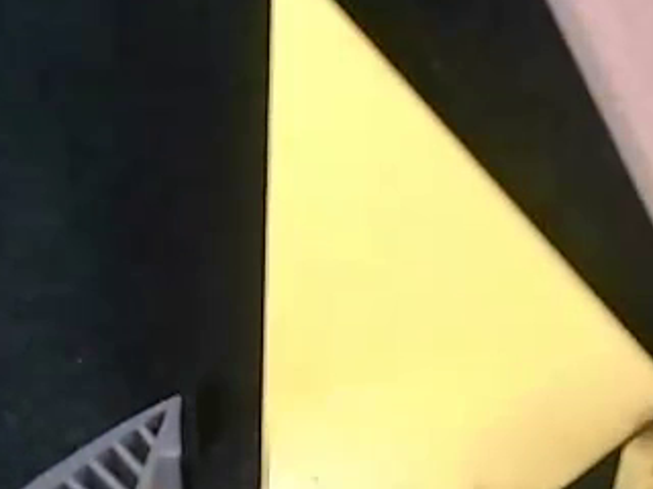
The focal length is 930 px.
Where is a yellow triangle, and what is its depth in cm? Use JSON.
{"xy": [449, 373], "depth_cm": 11.2}
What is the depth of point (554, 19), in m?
0.102
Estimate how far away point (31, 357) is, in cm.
12.0
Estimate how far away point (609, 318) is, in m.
0.109
